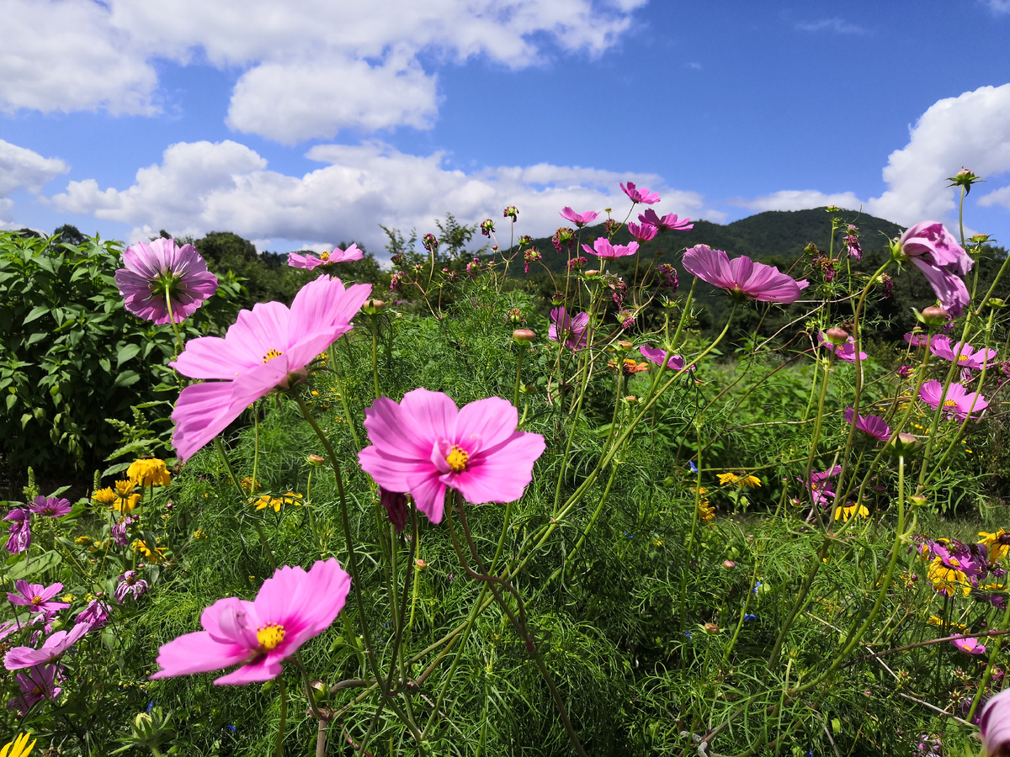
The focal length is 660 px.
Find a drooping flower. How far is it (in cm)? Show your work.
Pixel: (259, 625)
Opposite edges: (152, 677), (348, 579)
Apparent size = √((348 - 152)² + (677 - 579)²) = 219 px
Physical size ≈ 6.7 cm
Depth = focal length · physical size / apparent size = 660 · 6.7 / 219 = 20.2 cm
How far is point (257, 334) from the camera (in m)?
0.255
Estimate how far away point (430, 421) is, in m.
0.232
